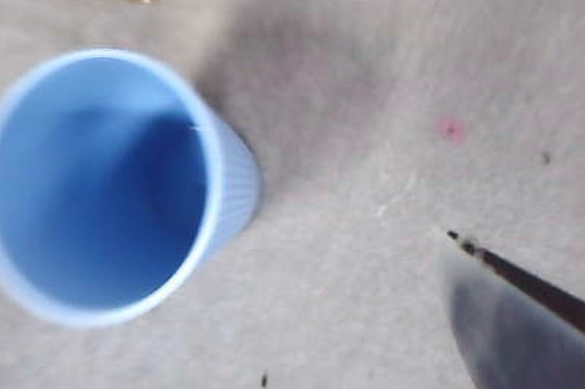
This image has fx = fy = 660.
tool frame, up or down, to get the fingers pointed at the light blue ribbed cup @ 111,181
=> down
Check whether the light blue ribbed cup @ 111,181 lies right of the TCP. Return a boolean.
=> false
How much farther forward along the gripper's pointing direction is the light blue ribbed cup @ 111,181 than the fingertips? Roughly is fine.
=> 150 millimeters
